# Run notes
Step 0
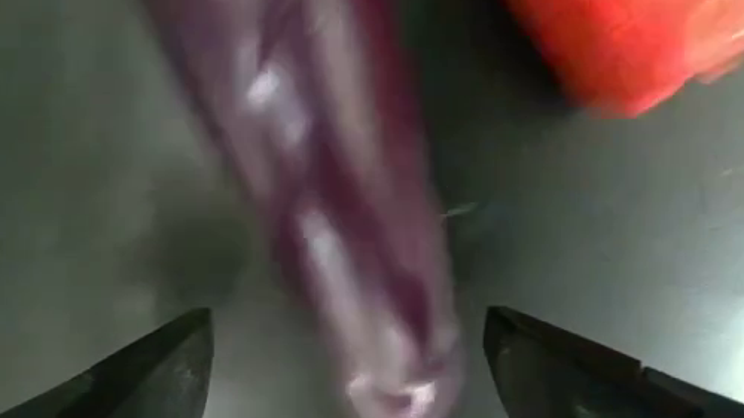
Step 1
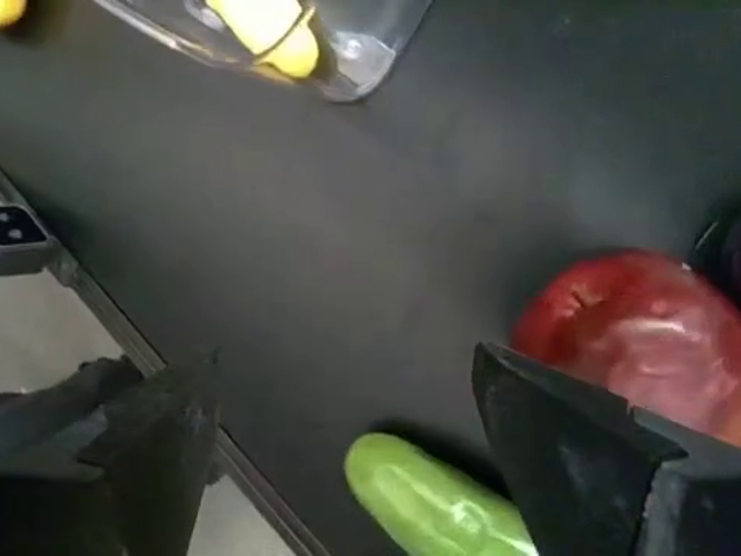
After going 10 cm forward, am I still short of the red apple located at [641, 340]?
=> No.
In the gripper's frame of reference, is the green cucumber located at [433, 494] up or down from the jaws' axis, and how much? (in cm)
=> 12.3 cm down.
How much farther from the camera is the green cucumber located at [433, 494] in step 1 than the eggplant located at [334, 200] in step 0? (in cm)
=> 14.2 cm.
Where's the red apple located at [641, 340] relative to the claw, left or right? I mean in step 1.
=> Right.
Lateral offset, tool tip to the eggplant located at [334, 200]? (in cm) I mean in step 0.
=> 0.7 cm left.
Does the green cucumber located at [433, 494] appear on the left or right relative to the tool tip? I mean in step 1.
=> Right.
